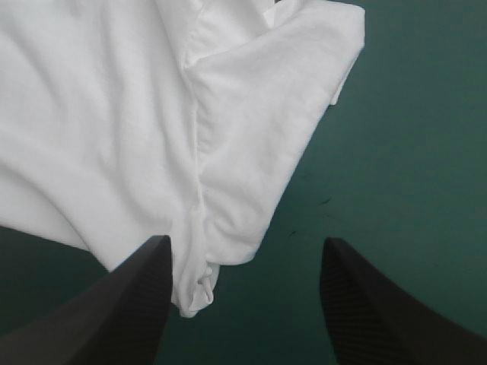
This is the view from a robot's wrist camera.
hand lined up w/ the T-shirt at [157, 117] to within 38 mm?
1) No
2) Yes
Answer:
1)
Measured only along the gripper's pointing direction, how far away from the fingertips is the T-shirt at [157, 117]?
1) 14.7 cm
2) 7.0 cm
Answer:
1)
